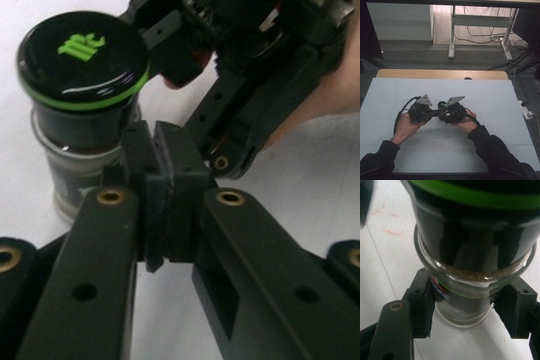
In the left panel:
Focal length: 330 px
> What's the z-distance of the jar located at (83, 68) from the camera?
About 9.2 cm from the camera.
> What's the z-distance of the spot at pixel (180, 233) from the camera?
About 8.8 cm from the camera.
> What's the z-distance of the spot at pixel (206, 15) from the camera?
About 13.3 cm from the camera.
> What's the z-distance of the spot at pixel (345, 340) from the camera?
About 4.7 cm from the camera.
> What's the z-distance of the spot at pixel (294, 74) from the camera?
About 12.0 cm from the camera.
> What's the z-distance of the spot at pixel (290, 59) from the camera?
About 12.0 cm from the camera.
